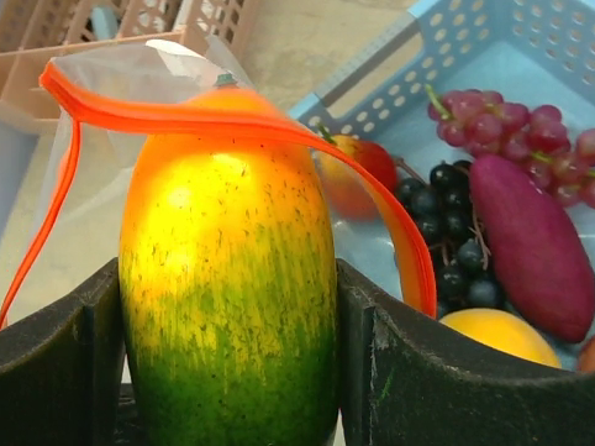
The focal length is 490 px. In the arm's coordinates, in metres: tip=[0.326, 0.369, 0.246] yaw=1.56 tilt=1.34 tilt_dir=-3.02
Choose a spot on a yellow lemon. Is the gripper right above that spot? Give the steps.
Yellow lemon: pixel (495, 329)
Going straight down, the gripper lands at: (230, 270)
Offset right in the image ~ 0.062 m
Offset up in the image ~ 0.000 m
Image right, in the arm's axes = (cos(yaw), sin(yaw)) = (cos(1.56), sin(1.56)) = (0.011, 1.000)
Image up, in the arm's axes = (-sin(yaw), cos(yaw)) = (-1.000, 0.011)
Move = offset right * image right + offset up * image up = 0.062 * (0.011, 1.000) + 0.000 * (-1.000, 0.011) = (0.001, 0.062) m
Goal = tip + move = (0.326, 0.369) + (0.001, 0.062) = (0.327, 0.431) m
Length of the move = sqrt(0.001**2 + 0.062**2) = 0.062 m
Lined up (within 0.02 m)? 0.062 >= 0.02, so no
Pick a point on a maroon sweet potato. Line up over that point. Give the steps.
Maroon sweet potato: pixel (542, 265)
Going straight down, the gripper lands at: (230, 270)
Offset right in the image ~ 0.091 m
Offset up in the image ~ 0.035 m
Image right, in the arm's axes = (cos(yaw), sin(yaw)) = (cos(1.56), sin(1.56)) = (0.011, 1.000)
Image up, in the arm's axes = (-sin(yaw), cos(yaw)) = (-1.000, 0.011)
Move = offset right * image right + offset up * image up = 0.091 * (0.011, 1.000) + 0.035 * (-1.000, 0.011) = (-0.034, 0.091) m
Goal = tip + move = (0.326, 0.369) + (-0.034, 0.091) = (0.292, 0.460) m
Length of the move = sqrt((-0.034)**2 + 0.091**2) = 0.097 m
Lined up to begin with (within 0.02 m)? 0.097 >= 0.02, so no
